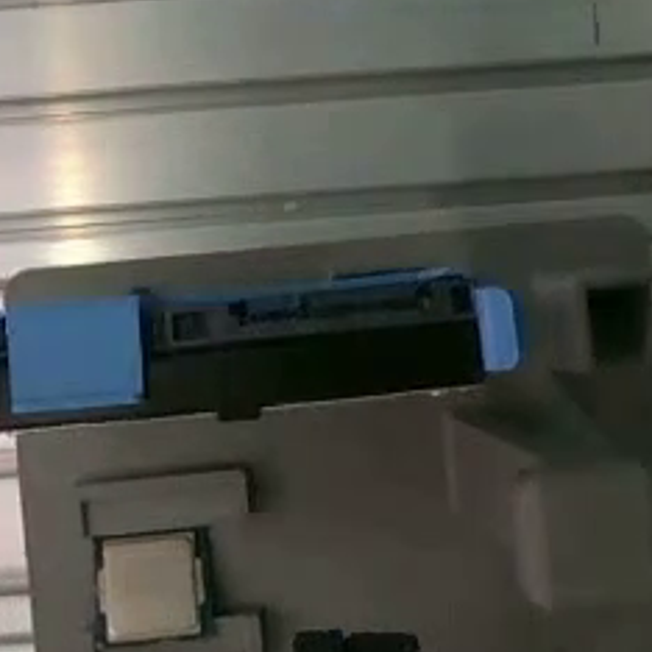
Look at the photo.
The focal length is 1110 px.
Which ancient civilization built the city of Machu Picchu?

The Inca civilization built Machu Picchu.

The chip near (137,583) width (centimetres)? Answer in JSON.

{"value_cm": 3.4}

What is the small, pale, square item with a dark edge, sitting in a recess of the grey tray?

It looks like a computer processor chip.

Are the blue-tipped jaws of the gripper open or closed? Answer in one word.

Open

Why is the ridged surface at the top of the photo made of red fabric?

It isn't red fabric; it is a silvery grey surface that looks like metal.

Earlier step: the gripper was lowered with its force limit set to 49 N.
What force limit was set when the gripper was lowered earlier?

49 N

